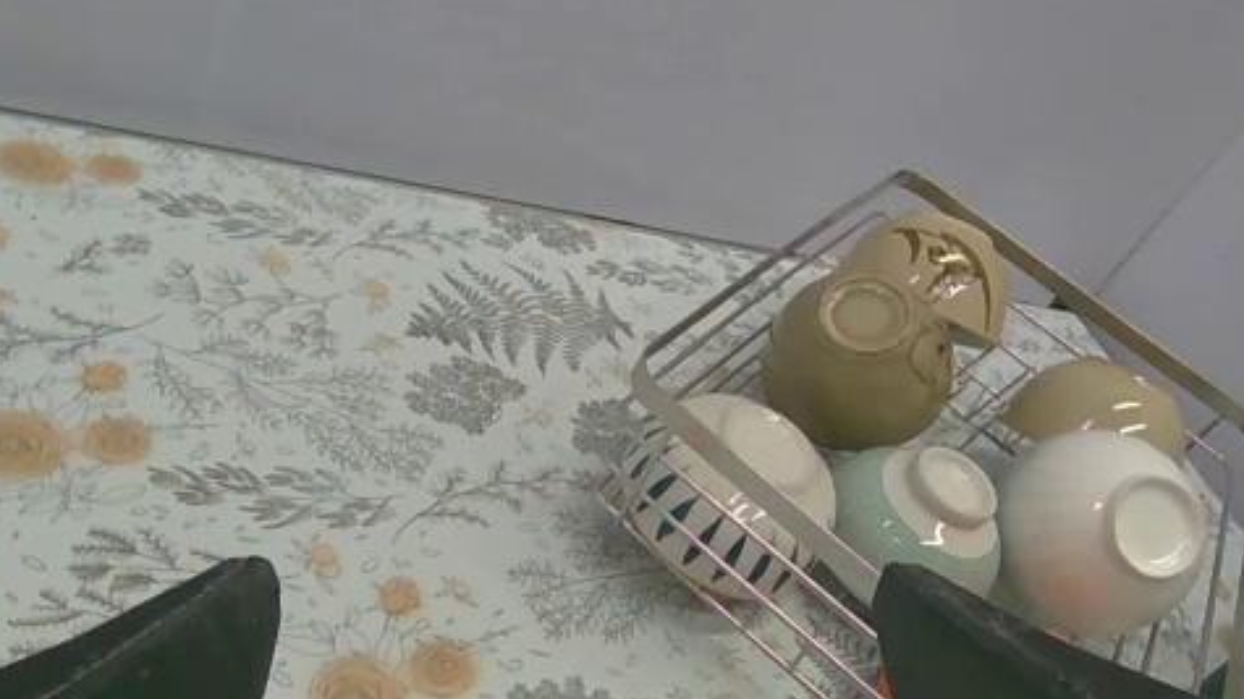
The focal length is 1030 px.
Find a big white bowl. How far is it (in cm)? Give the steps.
Location: (1103, 517)
Endpoints: (1102, 433), (1102, 632)
Size in pixels = 632 - 433 = 199 px
Real size: about 10.7 cm
Depth = focal length * real size / size in pixels = 1030 * 10.7 / 199 = 55.4 cm
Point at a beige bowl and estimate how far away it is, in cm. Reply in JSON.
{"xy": [1072, 396], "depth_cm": 61.8}
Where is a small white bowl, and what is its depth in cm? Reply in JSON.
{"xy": [758, 435], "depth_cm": 50.1}
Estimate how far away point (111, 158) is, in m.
0.576
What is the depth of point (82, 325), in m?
0.488
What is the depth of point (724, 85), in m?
0.709
